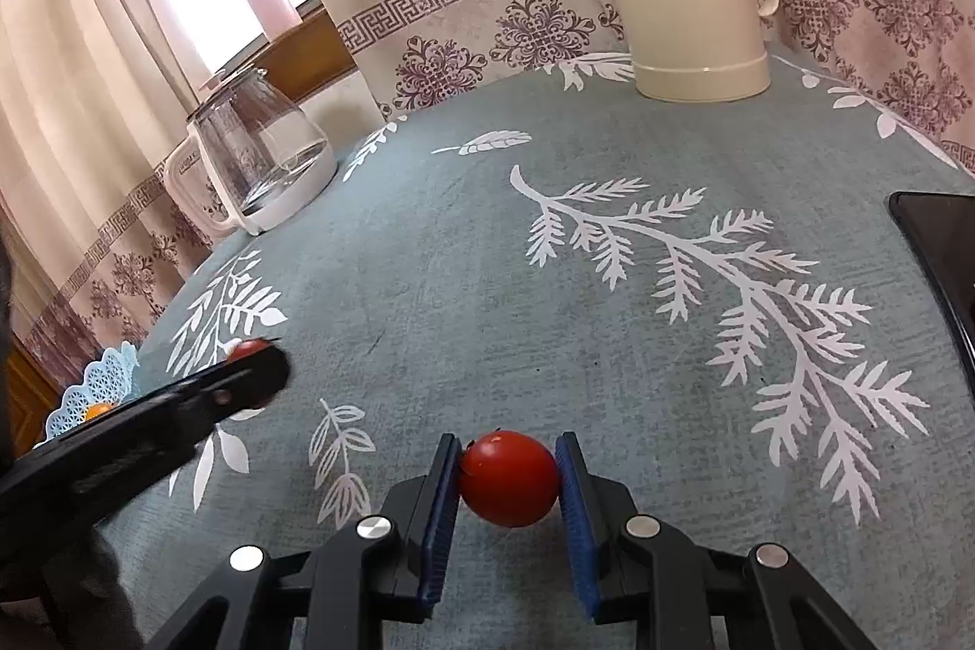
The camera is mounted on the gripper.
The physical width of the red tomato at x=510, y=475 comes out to 2.8 cm.
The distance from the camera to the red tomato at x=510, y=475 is 10.7 cm.
